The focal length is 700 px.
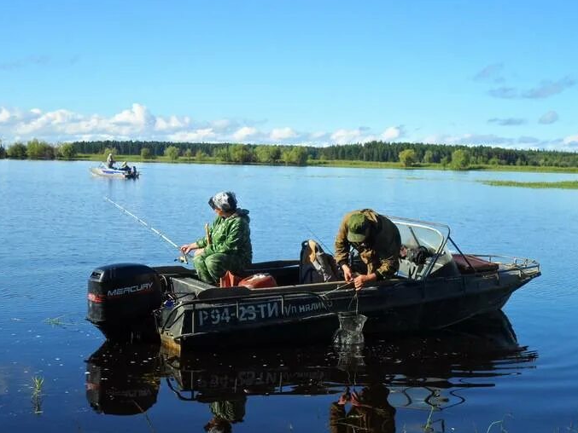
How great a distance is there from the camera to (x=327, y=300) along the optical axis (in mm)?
9510

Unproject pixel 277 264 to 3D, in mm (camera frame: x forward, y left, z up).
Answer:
(11306, 192, -781)

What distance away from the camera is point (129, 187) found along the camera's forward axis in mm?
50328

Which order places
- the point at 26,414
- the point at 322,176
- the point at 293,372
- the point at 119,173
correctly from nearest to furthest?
the point at 26,414 < the point at 293,372 < the point at 119,173 < the point at 322,176

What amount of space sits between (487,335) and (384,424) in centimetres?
456

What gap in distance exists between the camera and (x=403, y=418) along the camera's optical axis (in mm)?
7110

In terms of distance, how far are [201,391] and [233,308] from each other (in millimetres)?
1328

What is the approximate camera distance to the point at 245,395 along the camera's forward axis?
7.77 m

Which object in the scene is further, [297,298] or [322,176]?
[322,176]

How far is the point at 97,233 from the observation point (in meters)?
21.9

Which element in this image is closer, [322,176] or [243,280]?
[243,280]

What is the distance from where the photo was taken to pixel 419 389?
811cm

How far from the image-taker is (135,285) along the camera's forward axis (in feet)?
29.4

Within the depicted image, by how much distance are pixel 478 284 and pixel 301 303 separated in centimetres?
331

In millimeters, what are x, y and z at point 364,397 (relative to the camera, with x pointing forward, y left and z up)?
(7754, -844, -2015)

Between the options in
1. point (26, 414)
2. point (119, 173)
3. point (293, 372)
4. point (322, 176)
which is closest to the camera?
point (26, 414)

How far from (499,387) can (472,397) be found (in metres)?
0.60

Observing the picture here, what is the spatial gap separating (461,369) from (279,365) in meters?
2.38

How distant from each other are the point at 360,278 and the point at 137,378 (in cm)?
331

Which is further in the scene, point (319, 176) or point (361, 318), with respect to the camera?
point (319, 176)

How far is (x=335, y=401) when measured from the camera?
7.61 m

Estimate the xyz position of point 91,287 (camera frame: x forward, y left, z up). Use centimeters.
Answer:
(883, 247, -90)

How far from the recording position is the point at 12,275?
570 inches
